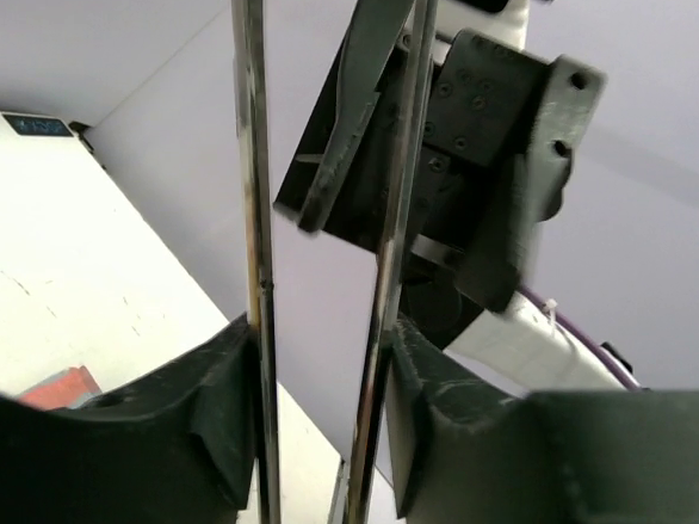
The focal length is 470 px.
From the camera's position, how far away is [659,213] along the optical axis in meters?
0.653

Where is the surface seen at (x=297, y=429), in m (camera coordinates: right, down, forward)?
(-0.080, 0.259, 0.721)

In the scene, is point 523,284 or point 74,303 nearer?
point 523,284

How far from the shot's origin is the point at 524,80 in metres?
0.190

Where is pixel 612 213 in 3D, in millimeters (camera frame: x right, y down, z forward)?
(369, -69, 659)

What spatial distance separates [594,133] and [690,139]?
12.2 cm

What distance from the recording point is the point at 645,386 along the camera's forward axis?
711mm

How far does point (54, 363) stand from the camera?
436 mm

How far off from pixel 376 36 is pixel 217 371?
0.445 ft

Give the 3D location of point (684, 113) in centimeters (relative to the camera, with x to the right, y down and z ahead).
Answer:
(44.2, -19.6, 62.1)

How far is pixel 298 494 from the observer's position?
2.050 ft

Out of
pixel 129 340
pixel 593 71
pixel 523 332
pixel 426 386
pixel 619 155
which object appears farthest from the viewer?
pixel 619 155

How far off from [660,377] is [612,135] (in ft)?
1.216

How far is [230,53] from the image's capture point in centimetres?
71.0

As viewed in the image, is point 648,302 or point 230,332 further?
point 648,302

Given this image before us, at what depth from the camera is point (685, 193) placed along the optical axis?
64.3 cm

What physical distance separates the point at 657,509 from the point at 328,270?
29.51 inches

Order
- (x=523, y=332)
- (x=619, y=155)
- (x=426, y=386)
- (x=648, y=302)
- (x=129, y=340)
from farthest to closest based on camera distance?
(x=648, y=302)
(x=619, y=155)
(x=129, y=340)
(x=523, y=332)
(x=426, y=386)

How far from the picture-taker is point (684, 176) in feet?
2.095

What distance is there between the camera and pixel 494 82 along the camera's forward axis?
0.191 metres

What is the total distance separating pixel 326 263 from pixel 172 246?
265 mm

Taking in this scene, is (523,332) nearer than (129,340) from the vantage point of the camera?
Yes

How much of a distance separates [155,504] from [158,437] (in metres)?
0.011
